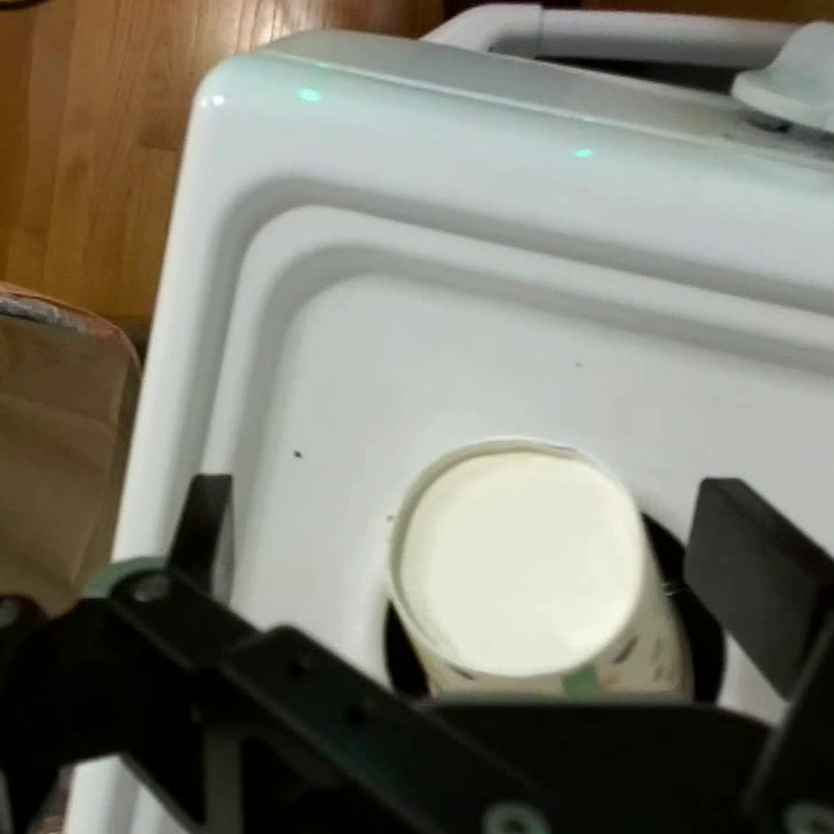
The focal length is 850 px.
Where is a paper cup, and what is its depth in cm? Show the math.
Position in the image: (526, 583)
Opposite edges: (389, 566), (657, 569)
Span in pixels = √((657 − 389)² + (569 − 566)²) = 268 px
Real span ≈ 6.0 cm
Depth = focal length × real span / span in pixels = 850 × 6.0 / 268 = 19.0 cm
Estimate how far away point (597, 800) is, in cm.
8.2
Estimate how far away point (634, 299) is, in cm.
22.9
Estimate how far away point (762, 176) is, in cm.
21.5
